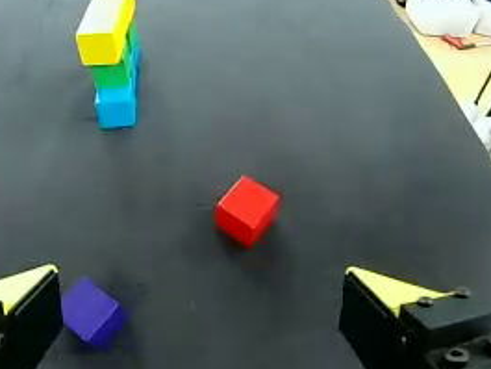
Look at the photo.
The red cube seen at (249,206) is the destination. Which way should the placed yellow cube seen at (104,21) be pushed: left or right? Answer: Right.
Seen from the wrist camera, is moving the red cube seen at (249,206) toward the small purple cube seen at (93,316) a move to the right or to the left? Answer: Left.
Would the gripper, opening to 2 inches, be wide enough for the red cube seen at (249,206)? Answer: Yes.
